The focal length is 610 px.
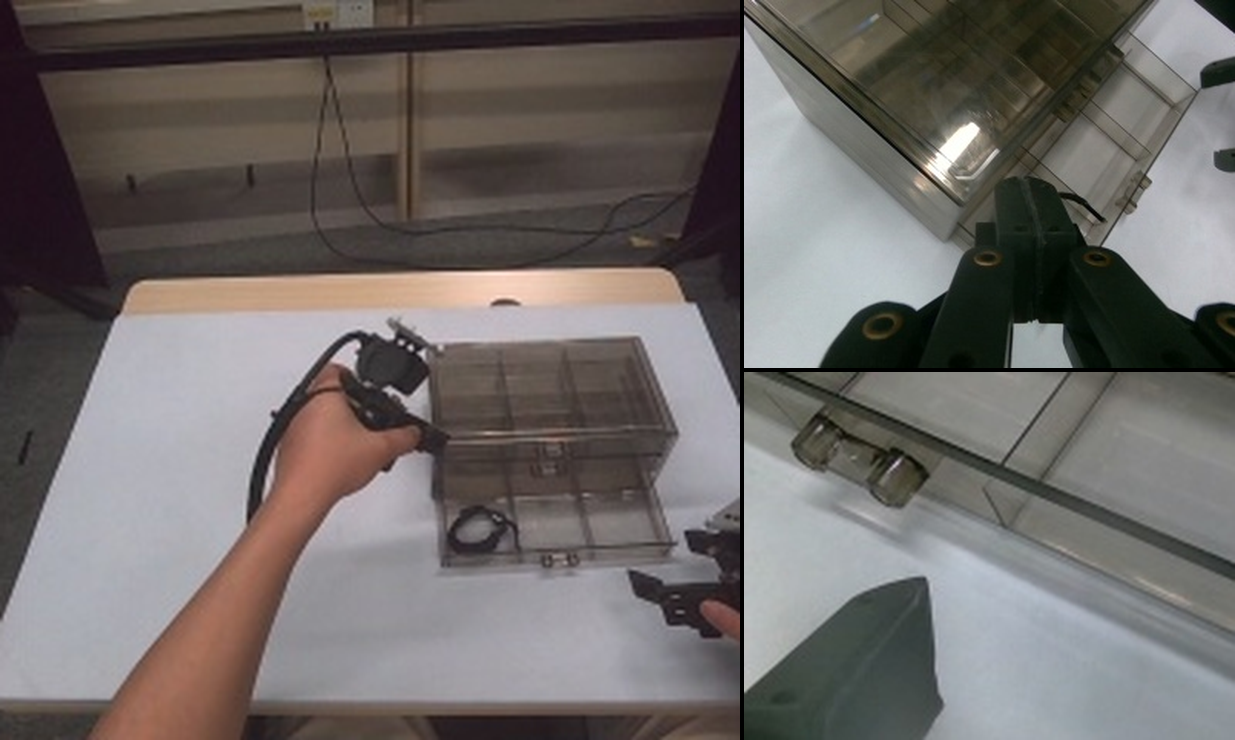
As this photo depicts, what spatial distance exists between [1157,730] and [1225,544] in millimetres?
45

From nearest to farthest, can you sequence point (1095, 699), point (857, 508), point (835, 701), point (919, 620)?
point (835, 701), point (919, 620), point (1095, 699), point (857, 508)

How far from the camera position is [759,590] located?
0.532ft

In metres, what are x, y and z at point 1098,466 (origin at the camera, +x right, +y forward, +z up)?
(0.028, 0.152, 0.023)

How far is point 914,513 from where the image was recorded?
0.527 feet

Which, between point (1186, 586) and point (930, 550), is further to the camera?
point (930, 550)

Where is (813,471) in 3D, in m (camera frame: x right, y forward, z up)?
(-0.046, 0.177, 0.023)

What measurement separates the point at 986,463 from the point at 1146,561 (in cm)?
4.2

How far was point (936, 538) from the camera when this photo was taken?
0.508ft

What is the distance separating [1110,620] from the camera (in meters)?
0.131

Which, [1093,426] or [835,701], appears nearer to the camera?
[835,701]

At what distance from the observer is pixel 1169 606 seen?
129 mm

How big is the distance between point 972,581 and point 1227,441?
72 millimetres

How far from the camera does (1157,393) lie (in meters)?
0.158

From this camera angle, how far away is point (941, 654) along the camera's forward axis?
13.9cm

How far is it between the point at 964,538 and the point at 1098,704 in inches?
2.10

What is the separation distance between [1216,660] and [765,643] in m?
0.103

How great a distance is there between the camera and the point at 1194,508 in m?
0.139

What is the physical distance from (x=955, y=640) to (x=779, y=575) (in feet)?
0.167

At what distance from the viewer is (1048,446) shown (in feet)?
0.523

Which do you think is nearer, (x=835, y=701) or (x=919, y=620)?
(x=835, y=701)

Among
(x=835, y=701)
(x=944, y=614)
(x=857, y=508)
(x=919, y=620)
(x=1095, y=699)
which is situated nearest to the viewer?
(x=835, y=701)

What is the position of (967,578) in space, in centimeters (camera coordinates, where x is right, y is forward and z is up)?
(-0.5, 14.7, -0.5)
